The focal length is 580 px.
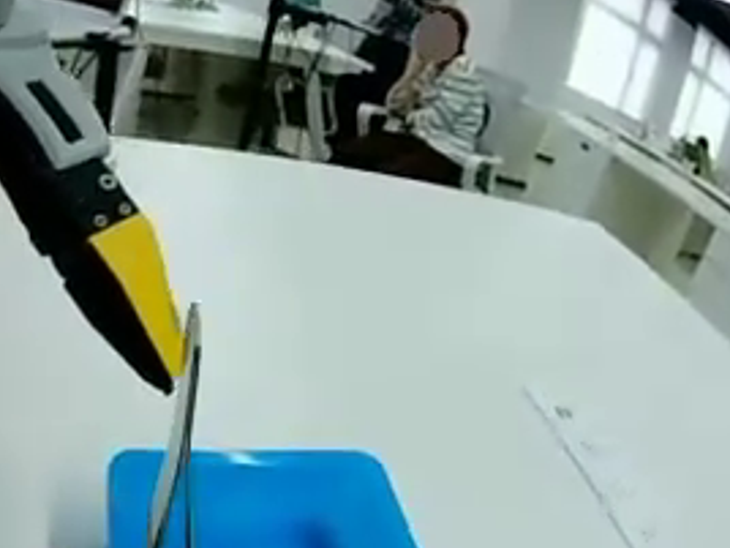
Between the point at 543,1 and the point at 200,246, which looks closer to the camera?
the point at 200,246

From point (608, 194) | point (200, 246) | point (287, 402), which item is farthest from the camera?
point (608, 194)

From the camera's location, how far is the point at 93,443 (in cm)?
26.2

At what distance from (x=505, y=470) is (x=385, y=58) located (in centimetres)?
224.9

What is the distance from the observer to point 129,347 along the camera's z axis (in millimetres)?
147

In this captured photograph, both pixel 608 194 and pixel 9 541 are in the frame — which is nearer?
pixel 9 541

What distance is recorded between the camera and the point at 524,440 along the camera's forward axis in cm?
40.4

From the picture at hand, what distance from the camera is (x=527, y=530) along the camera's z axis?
32.5 cm

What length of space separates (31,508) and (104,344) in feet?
0.439

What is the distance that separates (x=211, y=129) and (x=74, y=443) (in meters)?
2.725

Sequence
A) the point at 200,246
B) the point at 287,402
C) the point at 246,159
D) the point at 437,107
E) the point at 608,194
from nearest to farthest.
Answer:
the point at 287,402 < the point at 200,246 < the point at 246,159 < the point at 437,107 < the point at 608,194

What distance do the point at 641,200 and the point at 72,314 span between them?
3255 mm

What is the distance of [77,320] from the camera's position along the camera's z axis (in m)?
0.338

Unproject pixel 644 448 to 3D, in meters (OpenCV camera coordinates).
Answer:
(0.260, 0.143, 0.455)

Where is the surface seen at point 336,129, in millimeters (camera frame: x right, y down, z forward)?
(-104, -620, 2449)

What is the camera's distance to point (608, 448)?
43.4cm

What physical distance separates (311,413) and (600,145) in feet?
9.862

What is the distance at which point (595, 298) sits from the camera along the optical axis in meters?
0.721

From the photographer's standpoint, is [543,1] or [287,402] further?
[543,1]

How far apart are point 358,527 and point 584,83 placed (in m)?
5.332

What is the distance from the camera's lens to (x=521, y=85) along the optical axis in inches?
95.53

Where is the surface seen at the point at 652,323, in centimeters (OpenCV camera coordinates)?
(41.3, 6.0, 73.8)

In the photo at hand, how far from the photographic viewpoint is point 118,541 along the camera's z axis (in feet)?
0.595
